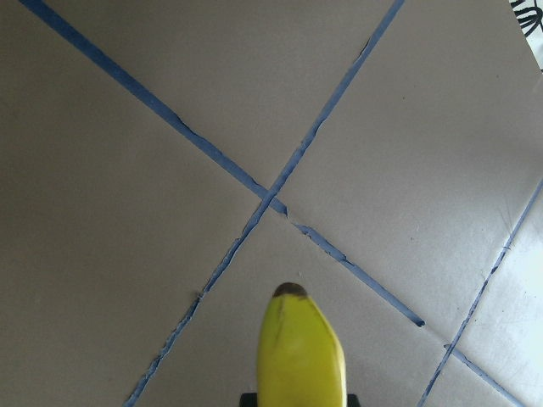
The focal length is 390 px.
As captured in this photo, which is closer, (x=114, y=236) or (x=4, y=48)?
(x=4, y=48)

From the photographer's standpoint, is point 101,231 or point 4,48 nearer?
point 4,48

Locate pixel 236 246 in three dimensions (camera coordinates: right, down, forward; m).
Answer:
(-0.033, 0.038, 0.366)

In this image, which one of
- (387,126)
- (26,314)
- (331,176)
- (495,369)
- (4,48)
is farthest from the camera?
(495,369)

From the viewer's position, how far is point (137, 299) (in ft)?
1.073

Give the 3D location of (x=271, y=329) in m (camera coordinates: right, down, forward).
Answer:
(0.000, 0.046, 0.148)

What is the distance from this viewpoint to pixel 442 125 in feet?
1.578

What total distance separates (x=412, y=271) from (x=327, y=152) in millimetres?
209

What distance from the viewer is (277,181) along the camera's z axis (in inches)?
14.80

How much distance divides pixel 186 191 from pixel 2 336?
0.168 metres

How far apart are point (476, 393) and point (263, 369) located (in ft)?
2.092

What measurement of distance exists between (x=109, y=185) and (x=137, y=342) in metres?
0.135

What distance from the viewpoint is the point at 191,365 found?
1.192 ft

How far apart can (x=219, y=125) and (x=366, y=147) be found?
17.2 cm

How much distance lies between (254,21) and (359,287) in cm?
30.2

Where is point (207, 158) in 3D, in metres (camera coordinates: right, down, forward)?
(-0.055, -0.040, 0.337)

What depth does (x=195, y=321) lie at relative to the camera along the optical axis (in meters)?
0.358

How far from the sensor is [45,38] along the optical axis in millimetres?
265

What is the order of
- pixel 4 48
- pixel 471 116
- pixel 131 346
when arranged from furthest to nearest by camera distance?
pixel 471 116 > pixel 131 346 > pixel 4 48

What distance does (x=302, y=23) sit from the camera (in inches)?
14.18

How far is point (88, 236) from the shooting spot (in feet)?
0.983

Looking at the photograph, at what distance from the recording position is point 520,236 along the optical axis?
61.9 centimetres

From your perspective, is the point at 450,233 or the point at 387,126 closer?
the point at 387,126
